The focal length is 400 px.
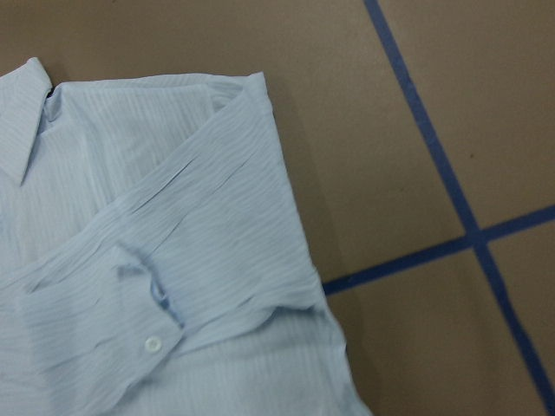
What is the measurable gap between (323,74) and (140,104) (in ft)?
0.54

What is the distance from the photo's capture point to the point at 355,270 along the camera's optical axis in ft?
0.98

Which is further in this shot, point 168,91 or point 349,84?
point 168,91

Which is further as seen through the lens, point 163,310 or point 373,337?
point 163,310

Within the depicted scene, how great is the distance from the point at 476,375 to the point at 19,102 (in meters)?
0.45

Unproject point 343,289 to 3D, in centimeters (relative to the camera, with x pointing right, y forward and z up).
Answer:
(4.9, 29.8, -6.1)

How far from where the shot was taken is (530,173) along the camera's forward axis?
0.920 ft

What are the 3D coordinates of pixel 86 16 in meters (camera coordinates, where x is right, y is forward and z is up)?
(-0.188, 0.390, 0.186)

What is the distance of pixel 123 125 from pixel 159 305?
0.16 metres

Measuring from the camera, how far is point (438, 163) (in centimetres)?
29.6

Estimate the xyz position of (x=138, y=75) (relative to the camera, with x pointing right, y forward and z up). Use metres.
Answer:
(-0.129, 0.368, 0.120)

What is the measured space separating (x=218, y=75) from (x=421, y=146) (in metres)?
0.18

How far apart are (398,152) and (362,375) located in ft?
0.55

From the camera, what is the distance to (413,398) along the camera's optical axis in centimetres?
27.8

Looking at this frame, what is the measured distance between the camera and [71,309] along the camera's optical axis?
0.35 m

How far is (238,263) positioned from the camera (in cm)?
31.4

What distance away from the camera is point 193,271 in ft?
1.07

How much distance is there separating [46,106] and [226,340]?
0.27 meters

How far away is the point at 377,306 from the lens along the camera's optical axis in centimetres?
29.1

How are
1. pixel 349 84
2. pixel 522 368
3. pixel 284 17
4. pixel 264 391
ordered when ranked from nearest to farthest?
pixel 522 368 < pixel 264 391 < pixel 349 84 < pixel 284 17

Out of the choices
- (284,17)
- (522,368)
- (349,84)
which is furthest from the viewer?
(284,17)

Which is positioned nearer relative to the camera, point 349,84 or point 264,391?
point 264,391

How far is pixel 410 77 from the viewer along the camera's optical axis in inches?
12.17
